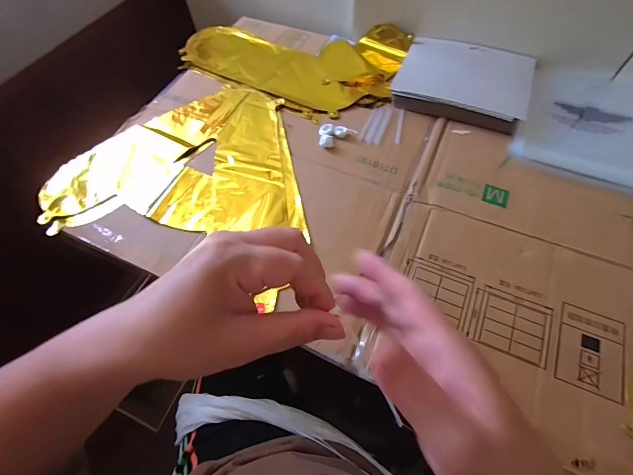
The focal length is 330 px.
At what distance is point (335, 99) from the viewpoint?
58.4cm

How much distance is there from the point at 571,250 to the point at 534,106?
258mm

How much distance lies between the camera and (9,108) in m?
0.743

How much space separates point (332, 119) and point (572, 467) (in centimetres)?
53.1

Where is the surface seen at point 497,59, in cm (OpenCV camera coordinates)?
(32.0, -31.5, 59.1)

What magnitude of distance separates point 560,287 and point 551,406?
5.50 inches

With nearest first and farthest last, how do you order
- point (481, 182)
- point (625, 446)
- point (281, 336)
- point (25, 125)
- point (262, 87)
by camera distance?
1. point (281, 336)
2. point (625, 446)
3. point (481, 182)
4. point (262, 87)
5. point (25, 125)

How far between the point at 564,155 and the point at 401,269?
0.321 m

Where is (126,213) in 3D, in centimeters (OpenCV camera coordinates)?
(-27.0, -3.4, 47.7)

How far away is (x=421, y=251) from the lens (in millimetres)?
434

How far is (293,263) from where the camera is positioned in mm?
179

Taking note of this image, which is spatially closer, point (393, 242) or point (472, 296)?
point (472, 296)

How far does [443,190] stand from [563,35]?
35.8 cm

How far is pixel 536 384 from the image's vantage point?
358mm

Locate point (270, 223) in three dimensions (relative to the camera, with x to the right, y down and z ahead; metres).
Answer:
(-0.063, -0.019, 0.456)

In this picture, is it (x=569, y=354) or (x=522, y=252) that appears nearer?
(x=569, y=354)

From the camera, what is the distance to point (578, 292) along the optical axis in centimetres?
40.3

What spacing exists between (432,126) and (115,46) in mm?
849

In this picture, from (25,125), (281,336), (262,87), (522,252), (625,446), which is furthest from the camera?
(25,125)

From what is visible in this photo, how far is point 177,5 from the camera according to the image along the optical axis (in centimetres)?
94.6

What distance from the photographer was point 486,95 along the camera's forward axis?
0.545m

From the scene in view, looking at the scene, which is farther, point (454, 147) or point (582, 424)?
point (454, 147)

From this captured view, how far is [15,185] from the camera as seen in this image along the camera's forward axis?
83.5cm
